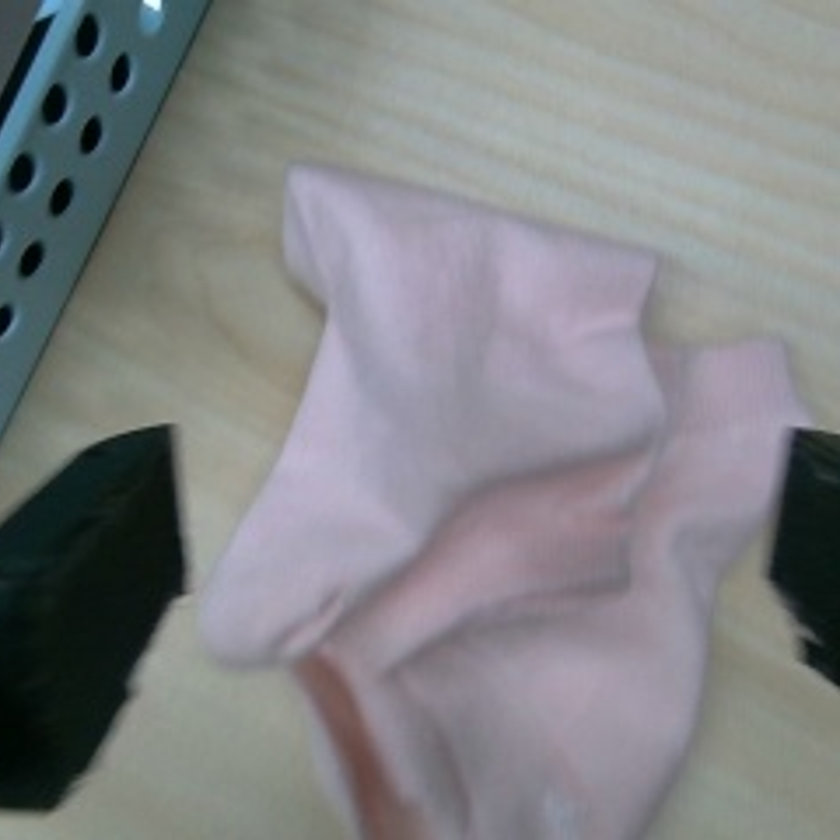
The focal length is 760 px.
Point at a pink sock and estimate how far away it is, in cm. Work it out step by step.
Position in the image: (505, 684)
Opposite edges: (484, 497), (692, 725)
Size in pixels = sqrt((692 - 484)^2 + (725 - 497)^2) = 309 px
True size: about 6.8 cm
Distance from the camera = focal length * true size / size in pixels = 760 * 6.8 / 309 = 16.7 cm
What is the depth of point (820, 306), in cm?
17.3
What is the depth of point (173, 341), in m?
0.185
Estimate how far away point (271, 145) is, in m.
0.185
